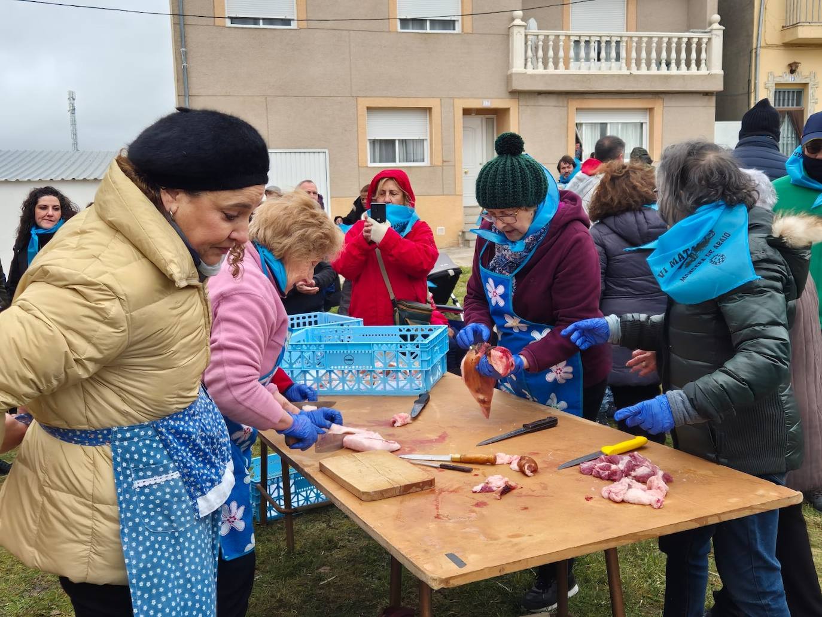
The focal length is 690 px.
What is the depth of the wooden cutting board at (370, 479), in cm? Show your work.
Opposite edges: (319, 461), (434, 483)
Physical span across the view: about 36.9 cm
Apparent span = sqrt((434 - 319)^2 + (483 - 461)^2) = 117 px
Distance = focal length * physical span / apparent span = 690 * 36.9 / 117 = 217.6 cm
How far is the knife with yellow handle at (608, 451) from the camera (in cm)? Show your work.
Opposite edges: (558, 467), (648, 440)
Physical span across the view: about 31.6 cm
Apparent span = sqrt((648 - 558)^2 + (467 - 440)^2) = 94 px
Distance = focal length * physical span / apparent span = 690 * 31.6 / 94 = 232.0 cm
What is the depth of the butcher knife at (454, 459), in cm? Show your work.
Opposite edges: (399, 456), (496, 459)
Physical span across the view: about 33.0 cm
Apparent span = sqrt((496 - 399)^2 + (459 - 456)^2) = 97 px
Distance = focal length * physical span / apparent span = 690 * 33.0 / 97 = 234.7 cm
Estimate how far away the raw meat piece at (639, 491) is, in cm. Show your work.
Opposite edges: (601, 495), (668, 487)
Physical span across the view: about 19.3 cm
Apparent span = sqrt((668 - 601)^2 + (495 - 487)^2) = 67 px
Distance = focal length * physical span / apparent span = 690 * 19.3 / 67 = 198.8 cm
